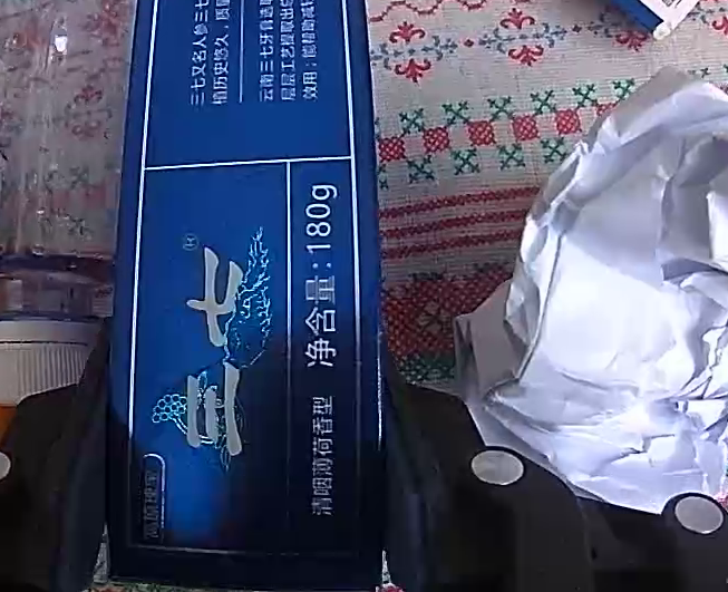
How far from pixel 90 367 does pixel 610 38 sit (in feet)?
0.48

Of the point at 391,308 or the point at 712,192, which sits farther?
the point at 391,308

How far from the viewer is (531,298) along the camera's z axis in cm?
10.1

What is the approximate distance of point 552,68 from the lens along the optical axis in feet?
0.53

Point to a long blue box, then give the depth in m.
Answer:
(246,245), 0.104 m

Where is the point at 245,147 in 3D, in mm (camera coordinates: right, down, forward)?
(-19, -24, 107)

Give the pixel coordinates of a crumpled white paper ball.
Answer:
(692, 290)

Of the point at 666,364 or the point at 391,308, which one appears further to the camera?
the point at 391,308

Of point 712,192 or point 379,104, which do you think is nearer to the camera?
point 712,192

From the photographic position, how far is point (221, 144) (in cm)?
10.8

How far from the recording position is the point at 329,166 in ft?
0.35

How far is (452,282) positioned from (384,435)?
6.4cm

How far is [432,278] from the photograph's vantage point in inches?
6.20

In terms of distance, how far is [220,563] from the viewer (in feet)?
0.31

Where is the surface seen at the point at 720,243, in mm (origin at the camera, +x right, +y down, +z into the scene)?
(46, -5, 79)

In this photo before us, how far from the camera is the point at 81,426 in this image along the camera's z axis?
0.09 m

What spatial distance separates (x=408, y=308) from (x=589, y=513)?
0.260 ft

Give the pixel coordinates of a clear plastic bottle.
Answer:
(35, 45)

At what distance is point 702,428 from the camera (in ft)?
0.36

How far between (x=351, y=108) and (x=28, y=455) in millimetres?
72
